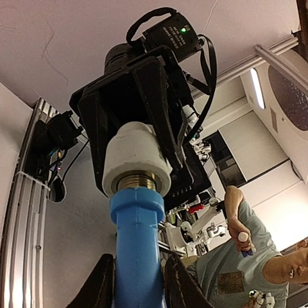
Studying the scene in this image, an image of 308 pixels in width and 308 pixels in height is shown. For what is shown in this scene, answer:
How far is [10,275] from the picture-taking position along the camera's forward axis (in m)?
0.308

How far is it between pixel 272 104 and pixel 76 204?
13.947 ft

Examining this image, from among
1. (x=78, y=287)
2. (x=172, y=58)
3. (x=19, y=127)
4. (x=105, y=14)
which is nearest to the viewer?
(x=172, y=58)

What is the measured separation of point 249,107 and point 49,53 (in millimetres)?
5553

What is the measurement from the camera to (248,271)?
2.709 ft

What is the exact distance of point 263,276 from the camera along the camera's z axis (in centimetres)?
78.2

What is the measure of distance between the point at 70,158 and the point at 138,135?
613 millimetres

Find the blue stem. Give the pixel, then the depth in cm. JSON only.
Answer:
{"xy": [136, 250], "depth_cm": 8.0}

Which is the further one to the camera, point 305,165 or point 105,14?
point 305,165

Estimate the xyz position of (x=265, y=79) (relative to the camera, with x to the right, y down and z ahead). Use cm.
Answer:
(202.3, -133.0, 344.6)

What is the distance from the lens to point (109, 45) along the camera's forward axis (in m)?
0.562

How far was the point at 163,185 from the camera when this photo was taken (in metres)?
0.116

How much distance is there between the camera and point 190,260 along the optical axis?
45.08 inches

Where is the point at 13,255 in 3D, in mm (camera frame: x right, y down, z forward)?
(-273, 202, 338)

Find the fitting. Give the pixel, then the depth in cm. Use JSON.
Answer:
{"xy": [136, 157], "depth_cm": 10.9}

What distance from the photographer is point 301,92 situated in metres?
2.324

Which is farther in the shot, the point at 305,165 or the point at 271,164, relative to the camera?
the point at 271,164

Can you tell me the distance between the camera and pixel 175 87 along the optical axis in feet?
0.594

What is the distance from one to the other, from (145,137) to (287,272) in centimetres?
95.6
